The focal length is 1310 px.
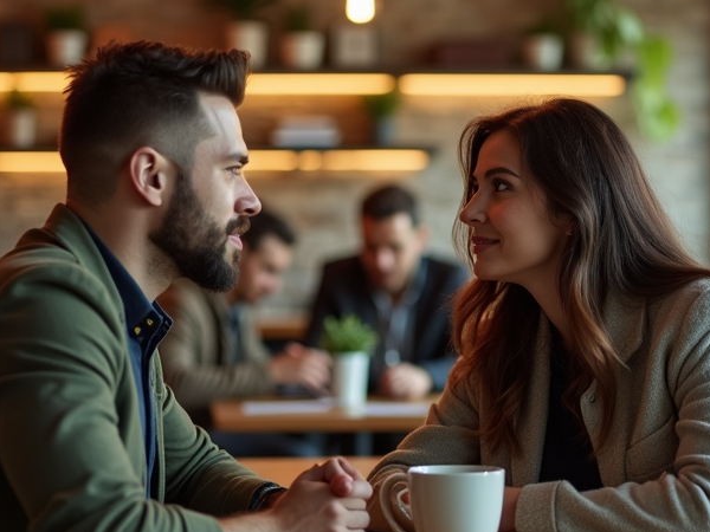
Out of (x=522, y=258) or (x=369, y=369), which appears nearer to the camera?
(x=522, y=258)

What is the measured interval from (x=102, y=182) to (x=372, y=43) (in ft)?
18.1

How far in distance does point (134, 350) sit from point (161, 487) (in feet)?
0.66

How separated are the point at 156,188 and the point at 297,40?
5343 mm

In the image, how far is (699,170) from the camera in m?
7.29

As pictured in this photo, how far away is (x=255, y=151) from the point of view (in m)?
6.93

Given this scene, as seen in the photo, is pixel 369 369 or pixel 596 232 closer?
pixel 596 232

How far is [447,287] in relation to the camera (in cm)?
431

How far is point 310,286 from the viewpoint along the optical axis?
712 cm

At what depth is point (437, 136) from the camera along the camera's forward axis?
284 inches

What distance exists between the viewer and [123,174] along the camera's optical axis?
5.25ft

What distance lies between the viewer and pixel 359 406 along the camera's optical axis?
3470 millimetres

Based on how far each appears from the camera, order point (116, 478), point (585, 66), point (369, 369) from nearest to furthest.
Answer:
1. point (116, 478)
2. point (369, 369)
3. point (585, 66)

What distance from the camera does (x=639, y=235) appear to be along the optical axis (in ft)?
6.00

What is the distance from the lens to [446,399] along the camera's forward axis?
1967 millimetres

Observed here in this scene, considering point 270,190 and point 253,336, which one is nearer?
point 253,336

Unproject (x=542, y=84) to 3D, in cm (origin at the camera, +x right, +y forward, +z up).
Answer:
(101, 708, 98)

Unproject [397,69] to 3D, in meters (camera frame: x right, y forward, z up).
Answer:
(0.22, 6.90, 1.04)

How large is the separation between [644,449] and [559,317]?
0.27m

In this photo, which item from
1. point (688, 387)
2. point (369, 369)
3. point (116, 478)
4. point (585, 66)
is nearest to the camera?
point (116, 478)

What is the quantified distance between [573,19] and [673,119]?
767 millimetres

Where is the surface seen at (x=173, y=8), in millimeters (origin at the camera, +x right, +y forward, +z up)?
(-988, 7134, 1399)

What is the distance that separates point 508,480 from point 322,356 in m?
1.92
